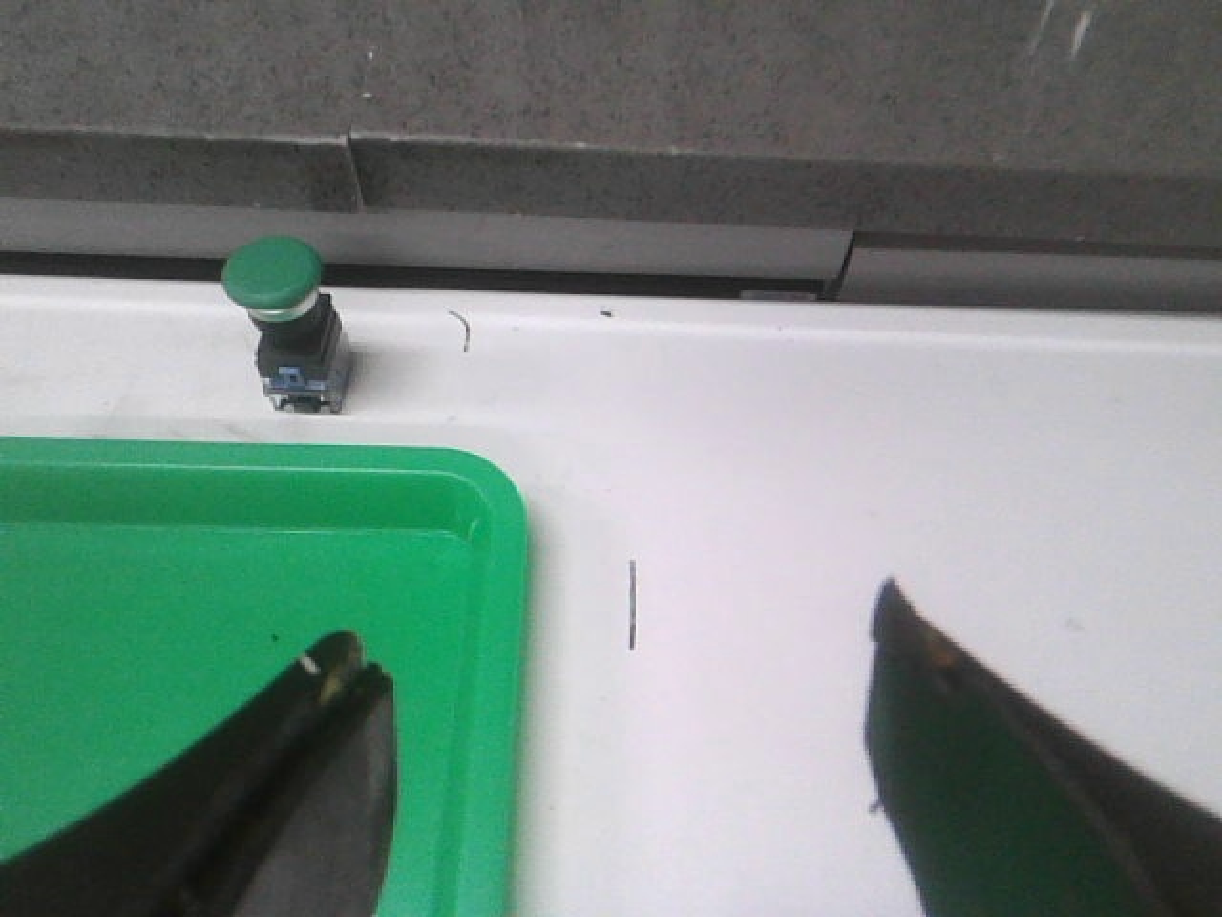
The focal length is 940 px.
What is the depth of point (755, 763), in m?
0.339
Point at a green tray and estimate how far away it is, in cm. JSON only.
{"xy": [172, 572], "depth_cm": 37.0}
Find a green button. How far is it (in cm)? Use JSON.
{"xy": [273, 272], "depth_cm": 36.8}
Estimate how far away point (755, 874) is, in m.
0.319
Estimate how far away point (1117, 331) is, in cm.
46.6
